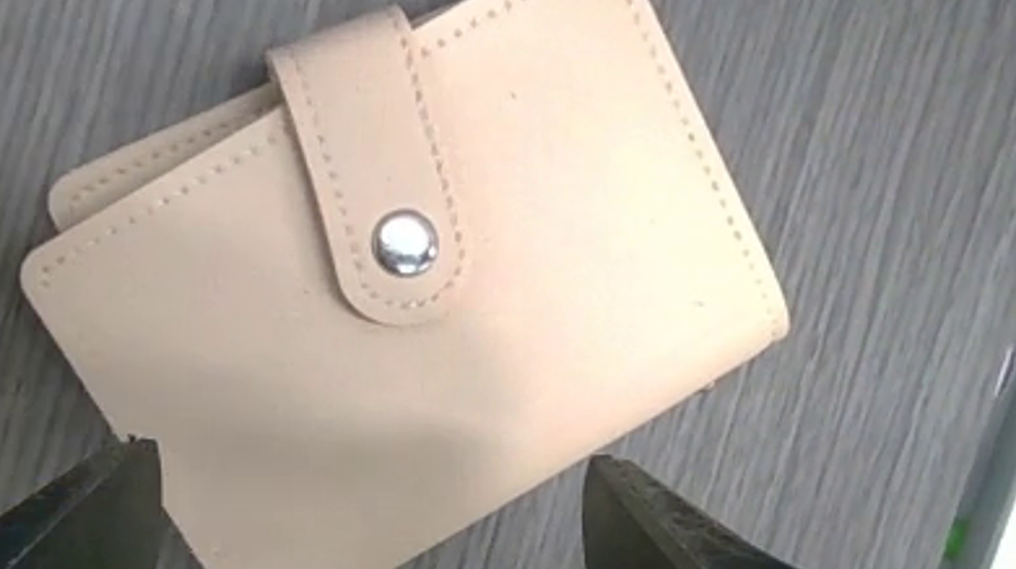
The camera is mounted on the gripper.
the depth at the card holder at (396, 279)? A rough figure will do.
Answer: ~17 cm.
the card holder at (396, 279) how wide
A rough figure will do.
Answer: ~10 cm.
